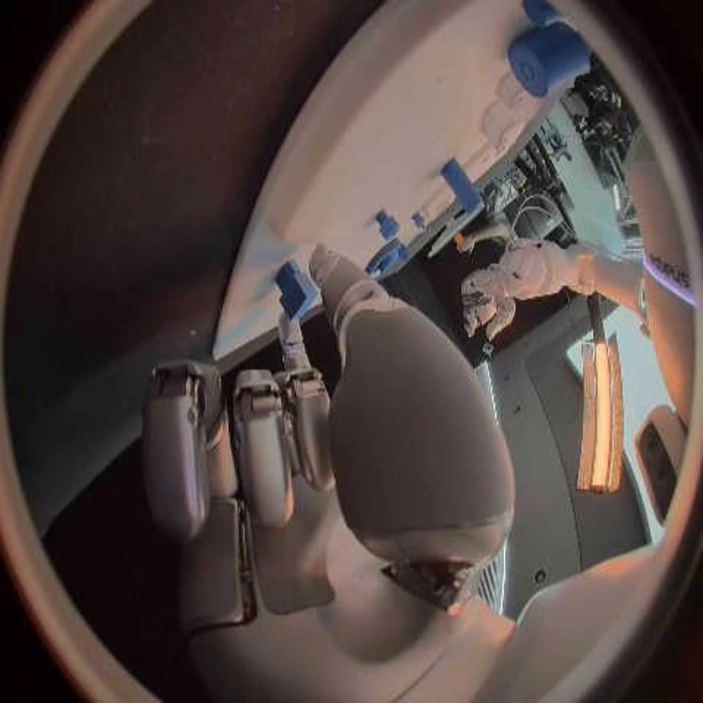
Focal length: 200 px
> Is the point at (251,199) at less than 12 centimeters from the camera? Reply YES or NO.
YES.
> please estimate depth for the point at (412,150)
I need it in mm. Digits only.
78
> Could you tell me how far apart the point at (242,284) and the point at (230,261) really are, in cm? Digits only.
1.5
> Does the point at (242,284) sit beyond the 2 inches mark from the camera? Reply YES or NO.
YES.
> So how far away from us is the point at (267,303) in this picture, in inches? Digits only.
5.8
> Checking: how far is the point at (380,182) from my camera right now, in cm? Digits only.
8.9
